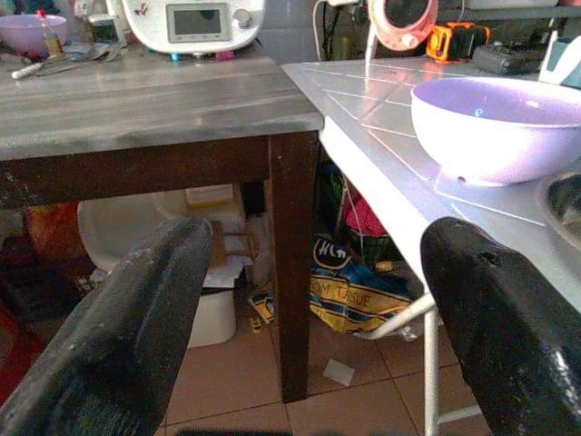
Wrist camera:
How far away does pixel (408, 56) sit from the point where this was shot? Tell me briefly. It's about 75.7 cm away.
What distance is pixel (526, 240) from the camera at? Tell me briefly. Depth: 23.2 cm.
Which one is farther, camera-wise: pixel (228, 63) or pixel (394, 105)? Tell me briefly. Pixel (228, 63), it's more distant.
Check whether the distance from the camera to pixel (141, 255) exceeds 4 cm. (yes/no) yes
distance from pixel (141, 255) to pixel (228, 63)? Tell me briefly. About 70.5 cm.
What's the distance to pixel (245, 22) from the camera position? Tell me briefly. Looks like 72.2 cm.
Compute the depth of pixel (429, 357) in camera coordinates. Tell me briefly. Somewhere near 67.8 cm.
